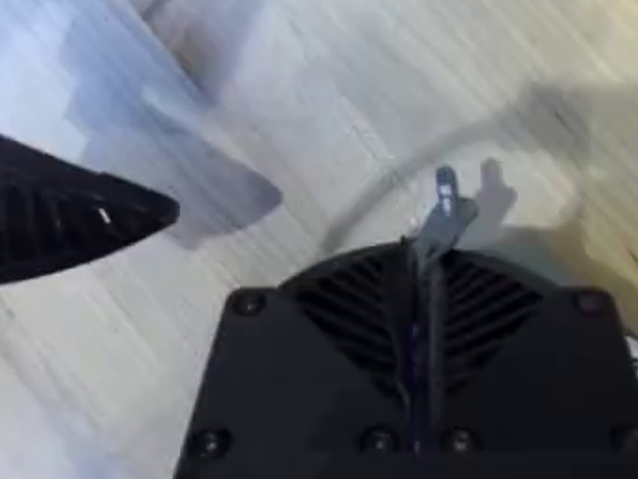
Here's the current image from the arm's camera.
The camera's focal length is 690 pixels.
Input: Estimate the distance from the camera to point (167, 126). A rough figure will do.
Output: 29 centimeters.
Input: how far is it point (117, 209) to point (156, 171)
A rough figure will do.
Output: 8 centimeters.
Input: So which is further, point (98, 215) or point (197, 44)?
Output: Point (197, 44).
Input: Tell me: point (117, 209) or point (231, 49), which is nearer the camera?
Output: Point (117, 209).
Input: please estimate depth for point (256, 136)
A rough figure will do.
Output: 28 centimeters.
